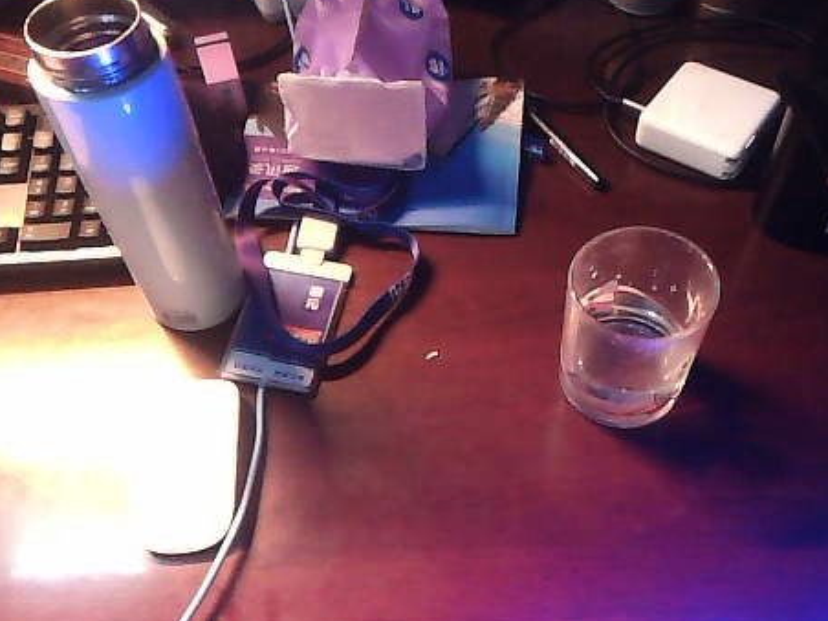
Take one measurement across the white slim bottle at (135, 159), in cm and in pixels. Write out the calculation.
Real size: about 6.6 cm
Edges: (79, 178), (201, 139)
Size in pixels = sqrt((201 - 79)^2 + (178 - 139)^2) = 128 px
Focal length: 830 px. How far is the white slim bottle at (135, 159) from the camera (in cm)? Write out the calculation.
Depth = focal length * real size / size in pixels = 830 * 6.6 / 128 = 42.8 cm
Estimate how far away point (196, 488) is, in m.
0.48
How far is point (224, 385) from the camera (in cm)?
51.0
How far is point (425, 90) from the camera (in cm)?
53.8
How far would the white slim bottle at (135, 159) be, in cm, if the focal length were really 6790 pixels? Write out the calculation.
Depth = focal length * real size / size in pixels = 6790 * 6.6 / 128 = 350.1 cm
